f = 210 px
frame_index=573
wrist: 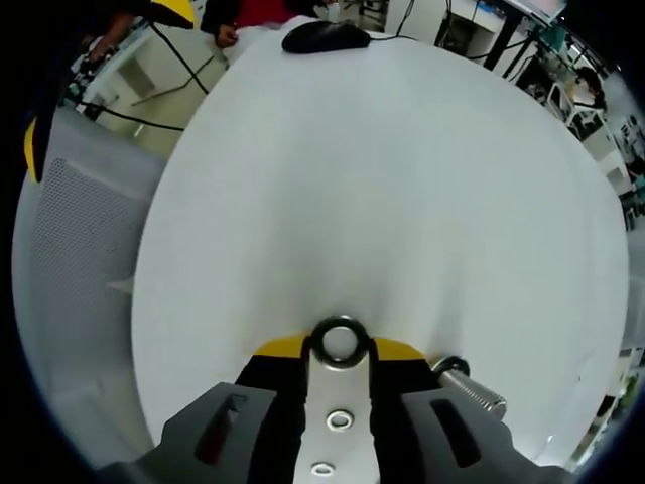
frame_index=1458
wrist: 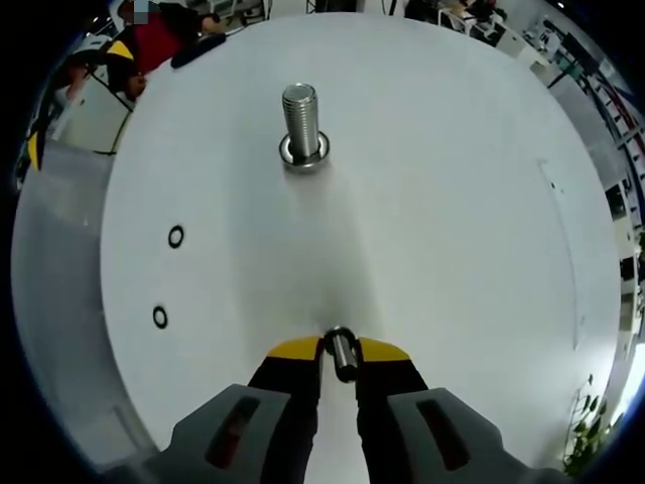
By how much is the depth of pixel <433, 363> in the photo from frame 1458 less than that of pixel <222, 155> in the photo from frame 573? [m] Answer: 0.024 meters
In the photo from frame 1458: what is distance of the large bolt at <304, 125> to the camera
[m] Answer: 0.108 meters
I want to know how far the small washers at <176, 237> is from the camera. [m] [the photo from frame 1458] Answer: 0.141 meters
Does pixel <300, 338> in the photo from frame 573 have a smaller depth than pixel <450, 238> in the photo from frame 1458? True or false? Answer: True
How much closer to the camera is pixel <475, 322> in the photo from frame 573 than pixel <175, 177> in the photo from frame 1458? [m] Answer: 0.031 meters
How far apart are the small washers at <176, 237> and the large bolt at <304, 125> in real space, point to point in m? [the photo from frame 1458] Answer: 0.129 meters
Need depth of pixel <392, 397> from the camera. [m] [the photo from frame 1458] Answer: 0.056 meters
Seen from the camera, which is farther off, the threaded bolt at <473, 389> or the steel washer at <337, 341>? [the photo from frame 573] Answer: The steel washer
